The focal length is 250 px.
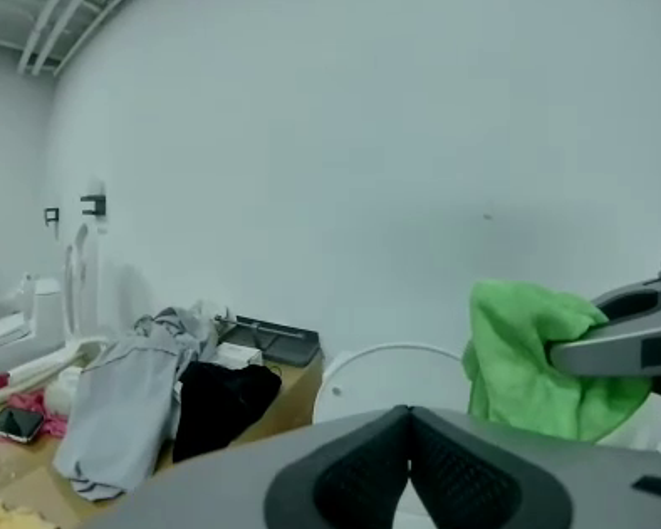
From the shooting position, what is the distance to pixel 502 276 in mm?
461

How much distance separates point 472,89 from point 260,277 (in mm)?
716

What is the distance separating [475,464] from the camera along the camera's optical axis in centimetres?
5.3

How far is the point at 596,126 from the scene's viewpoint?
32.8 centimetres

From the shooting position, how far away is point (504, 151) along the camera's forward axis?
1.423 ft

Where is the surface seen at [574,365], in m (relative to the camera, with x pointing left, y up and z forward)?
(-0.134, -0.057, 0.092)

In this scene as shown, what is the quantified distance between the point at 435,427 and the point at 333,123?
663 mm

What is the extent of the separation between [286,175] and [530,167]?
590mm

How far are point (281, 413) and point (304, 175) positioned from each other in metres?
0.553

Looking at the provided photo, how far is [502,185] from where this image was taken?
443mm

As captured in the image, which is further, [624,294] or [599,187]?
[599,187]

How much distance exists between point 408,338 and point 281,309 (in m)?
0.357

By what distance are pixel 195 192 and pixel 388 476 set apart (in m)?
0.940

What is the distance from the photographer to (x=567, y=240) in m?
0.389

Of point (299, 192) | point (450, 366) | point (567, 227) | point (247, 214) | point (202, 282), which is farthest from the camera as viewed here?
point (202, 282)

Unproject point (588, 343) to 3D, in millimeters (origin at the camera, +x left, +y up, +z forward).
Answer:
(-137, -43, 87)

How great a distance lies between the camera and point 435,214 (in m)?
0.513

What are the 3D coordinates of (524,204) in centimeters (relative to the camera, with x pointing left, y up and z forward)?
(-39.9, 13.9, 42.6)

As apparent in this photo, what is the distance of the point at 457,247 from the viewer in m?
0.499

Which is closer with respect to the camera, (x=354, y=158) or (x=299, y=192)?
(x=354, y=158)

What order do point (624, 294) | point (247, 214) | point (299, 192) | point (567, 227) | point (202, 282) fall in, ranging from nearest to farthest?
point (624, 294) < point (567, 227) < point (299, 192) < point (247, 214) < point (202, 282)

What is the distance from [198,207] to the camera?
824mm

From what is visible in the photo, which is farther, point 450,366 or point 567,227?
point 567,227
